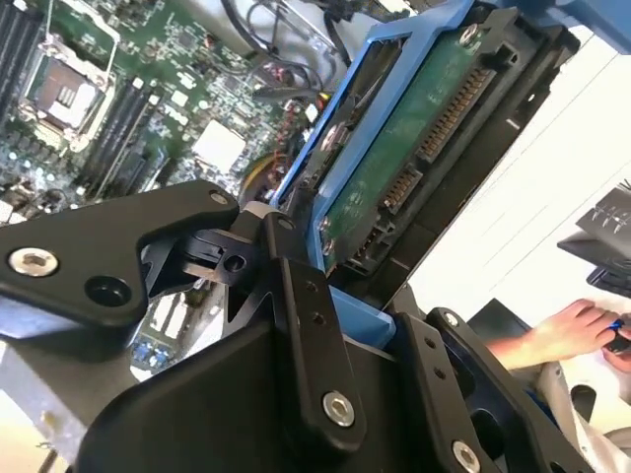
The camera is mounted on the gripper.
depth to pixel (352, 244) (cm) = 11.7
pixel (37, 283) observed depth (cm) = 6.1
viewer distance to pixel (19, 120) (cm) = 43.0
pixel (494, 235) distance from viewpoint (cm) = 58.1
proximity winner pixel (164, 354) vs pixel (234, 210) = pixel (234, 210)
